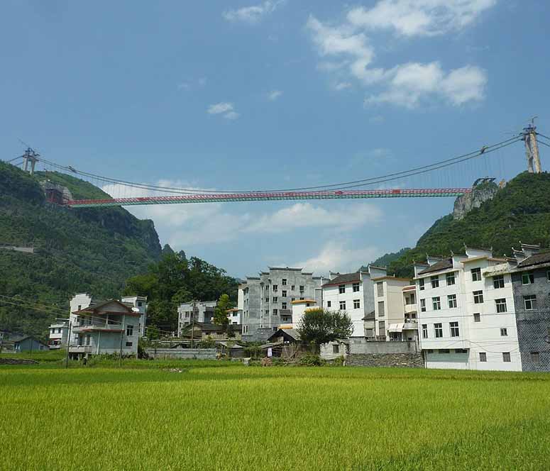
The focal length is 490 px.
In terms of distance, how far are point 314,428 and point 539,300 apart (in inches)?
1401

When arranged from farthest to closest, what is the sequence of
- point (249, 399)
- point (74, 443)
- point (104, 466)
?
point (249, 399)
point (74, 443)
point (104, 466)

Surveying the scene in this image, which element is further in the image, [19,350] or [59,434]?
[19,350]

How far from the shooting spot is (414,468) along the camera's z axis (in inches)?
300

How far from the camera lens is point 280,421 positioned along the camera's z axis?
466 inches

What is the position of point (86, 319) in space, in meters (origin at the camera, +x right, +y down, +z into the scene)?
(-22.99, 10.28, 60.41)

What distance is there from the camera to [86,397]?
16.7m

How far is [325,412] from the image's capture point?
13.5m

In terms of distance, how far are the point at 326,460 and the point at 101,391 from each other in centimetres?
1314

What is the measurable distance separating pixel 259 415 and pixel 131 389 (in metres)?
8.62

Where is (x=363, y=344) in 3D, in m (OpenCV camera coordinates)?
(8.98, 11.12, 50.44)

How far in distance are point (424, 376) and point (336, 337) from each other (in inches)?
986

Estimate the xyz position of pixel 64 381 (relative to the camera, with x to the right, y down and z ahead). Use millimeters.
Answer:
(-10254, 7119, 24125)

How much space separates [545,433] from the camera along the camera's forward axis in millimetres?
10250

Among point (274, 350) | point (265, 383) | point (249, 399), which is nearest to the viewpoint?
point (249, 399)

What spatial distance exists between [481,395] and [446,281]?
106ft

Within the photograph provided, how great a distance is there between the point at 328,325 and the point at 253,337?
23382 mm

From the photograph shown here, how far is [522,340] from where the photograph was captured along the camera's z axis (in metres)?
40.8

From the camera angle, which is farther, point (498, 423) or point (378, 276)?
point (378, 276)

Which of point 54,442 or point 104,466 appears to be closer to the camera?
point 104,466

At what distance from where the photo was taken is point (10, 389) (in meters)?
19.3

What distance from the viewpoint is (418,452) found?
343 inches

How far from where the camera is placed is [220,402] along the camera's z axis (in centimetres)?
1592
